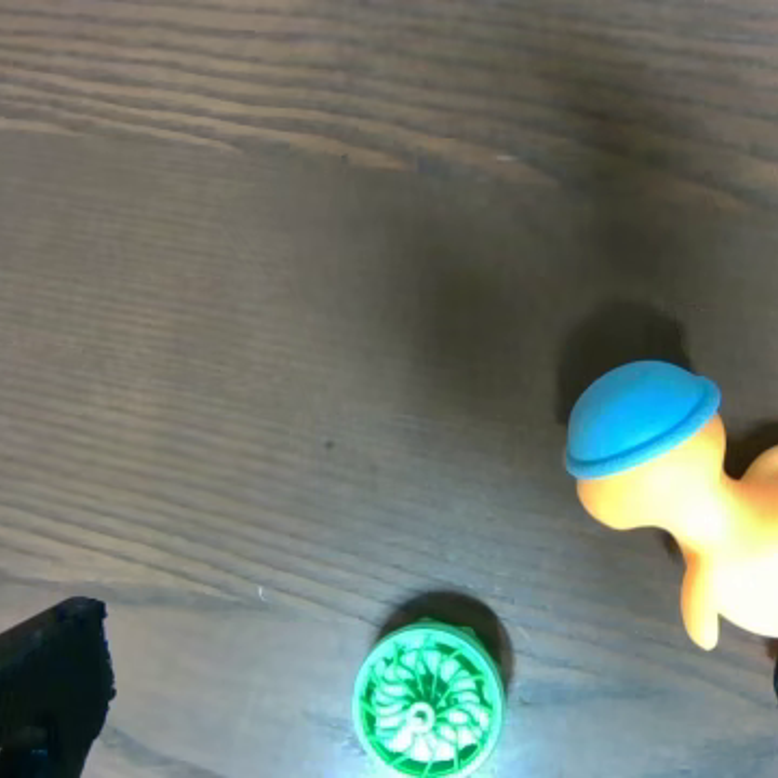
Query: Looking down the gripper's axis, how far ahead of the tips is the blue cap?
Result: The axial distance from the jaws to the blue cap is 12.0 centimeters.
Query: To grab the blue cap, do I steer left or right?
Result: Horizontally, the blue cap is offset from the gripper to the right.
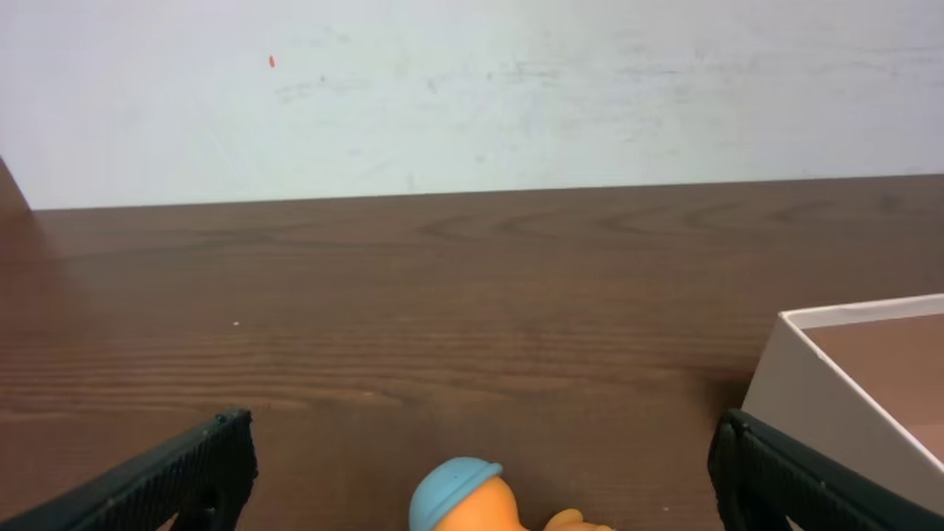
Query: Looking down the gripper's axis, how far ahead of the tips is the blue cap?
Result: The axial distance from the jaws to the blue cap is 8.2 centimeters.
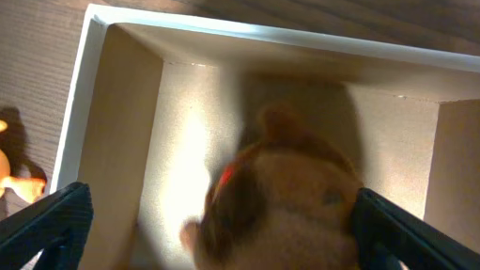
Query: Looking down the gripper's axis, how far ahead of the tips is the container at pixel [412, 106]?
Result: The axial distance from the jaws to the container is 10.4 centimeters.
